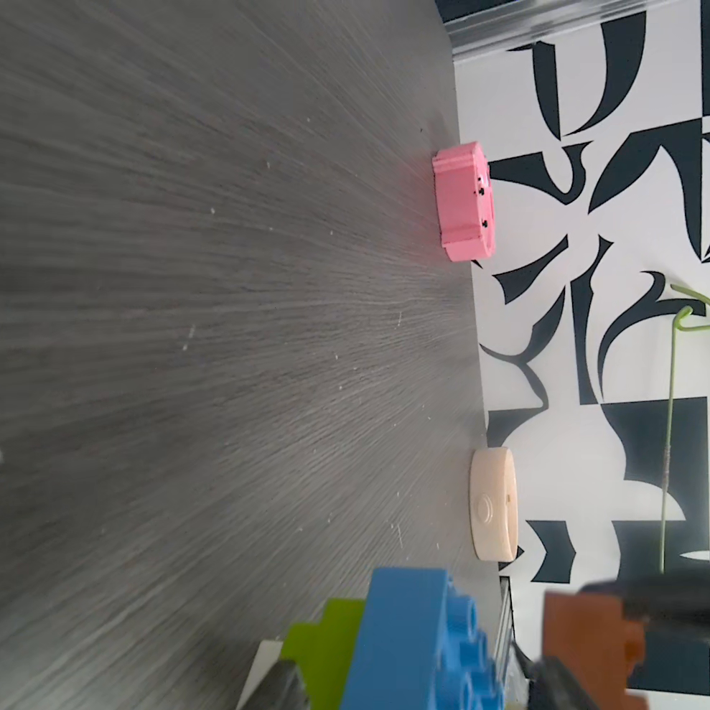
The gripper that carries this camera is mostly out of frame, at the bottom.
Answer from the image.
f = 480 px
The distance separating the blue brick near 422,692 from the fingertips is 0.5 centimetres.
